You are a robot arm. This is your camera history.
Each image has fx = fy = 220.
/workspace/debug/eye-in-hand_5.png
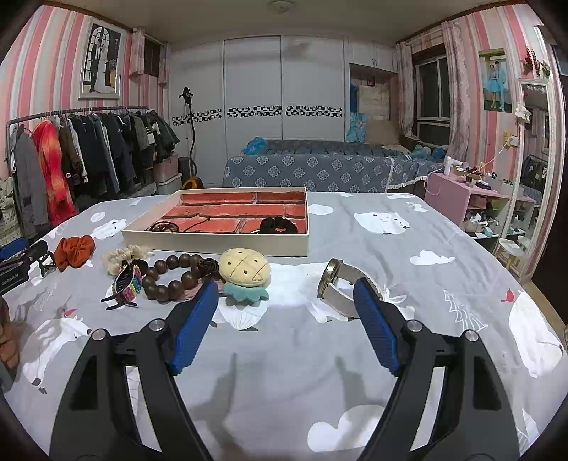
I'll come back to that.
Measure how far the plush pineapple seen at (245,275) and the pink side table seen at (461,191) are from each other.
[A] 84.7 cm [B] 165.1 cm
[B] 165.1 cm
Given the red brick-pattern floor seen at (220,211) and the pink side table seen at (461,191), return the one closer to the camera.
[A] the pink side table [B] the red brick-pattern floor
[B] the red brick-pattern floor
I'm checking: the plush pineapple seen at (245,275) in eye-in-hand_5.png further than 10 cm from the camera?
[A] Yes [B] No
[A] Yes
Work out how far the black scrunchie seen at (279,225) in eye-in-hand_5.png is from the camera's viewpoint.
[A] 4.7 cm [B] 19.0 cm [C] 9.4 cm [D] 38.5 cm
[D] 38.5 cm
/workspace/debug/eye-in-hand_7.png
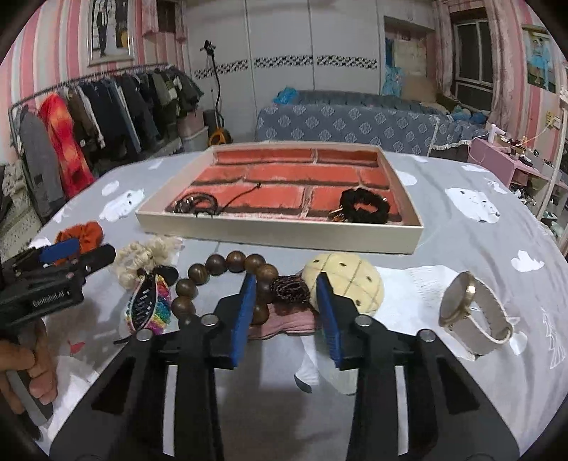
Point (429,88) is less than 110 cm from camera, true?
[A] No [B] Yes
[A] No
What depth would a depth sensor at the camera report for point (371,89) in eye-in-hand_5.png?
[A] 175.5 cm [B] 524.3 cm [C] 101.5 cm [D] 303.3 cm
[D] 303.3 cm
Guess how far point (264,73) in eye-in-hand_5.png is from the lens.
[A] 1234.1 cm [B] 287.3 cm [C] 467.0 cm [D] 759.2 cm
[B] 287.3 cm
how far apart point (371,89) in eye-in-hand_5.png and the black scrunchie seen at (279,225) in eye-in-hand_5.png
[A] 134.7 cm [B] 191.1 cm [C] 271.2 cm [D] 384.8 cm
[D] 384.8 cm
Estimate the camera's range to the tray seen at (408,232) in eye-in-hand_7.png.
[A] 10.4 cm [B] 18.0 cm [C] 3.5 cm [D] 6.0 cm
[B] 18.0 cm
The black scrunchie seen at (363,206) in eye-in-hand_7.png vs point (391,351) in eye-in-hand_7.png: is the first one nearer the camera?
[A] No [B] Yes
[A] No
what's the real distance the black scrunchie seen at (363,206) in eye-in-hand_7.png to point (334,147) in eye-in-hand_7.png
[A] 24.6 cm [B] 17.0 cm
[B] 17.0 cm
